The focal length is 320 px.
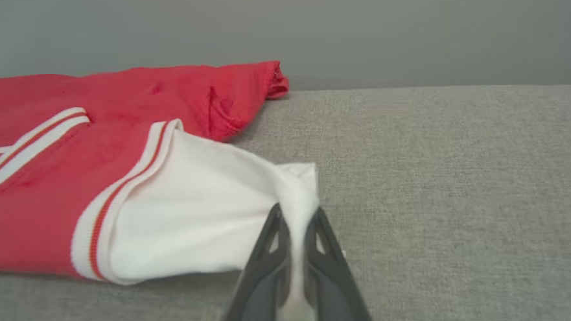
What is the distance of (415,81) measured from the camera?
1.306ft

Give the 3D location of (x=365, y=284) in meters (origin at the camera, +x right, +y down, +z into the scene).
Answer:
(0.037, 0.057, 0.144)

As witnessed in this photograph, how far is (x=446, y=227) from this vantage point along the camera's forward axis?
0.159m

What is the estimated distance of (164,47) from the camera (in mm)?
418

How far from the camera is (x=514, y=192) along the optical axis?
0.169 metres

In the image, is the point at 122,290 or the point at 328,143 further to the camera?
the point at 328,143

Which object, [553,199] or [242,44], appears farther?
[242,44]

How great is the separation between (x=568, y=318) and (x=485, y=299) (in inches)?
1.33

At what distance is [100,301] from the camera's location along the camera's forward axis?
0.148m

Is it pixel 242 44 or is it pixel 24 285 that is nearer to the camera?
pixel 24 285

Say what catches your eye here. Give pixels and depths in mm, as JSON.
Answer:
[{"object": "plain grey wall", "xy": [420, 8], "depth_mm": 327}]

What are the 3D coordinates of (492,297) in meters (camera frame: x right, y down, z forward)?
(0.091, 0.061, 0.135)

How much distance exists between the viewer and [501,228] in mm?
156

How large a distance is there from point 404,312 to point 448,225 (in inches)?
2.05

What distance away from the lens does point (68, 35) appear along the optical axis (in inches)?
16.76

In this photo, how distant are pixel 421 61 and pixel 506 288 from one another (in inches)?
11.75

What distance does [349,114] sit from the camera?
8.90 inches

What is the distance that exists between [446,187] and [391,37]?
23.7 cm
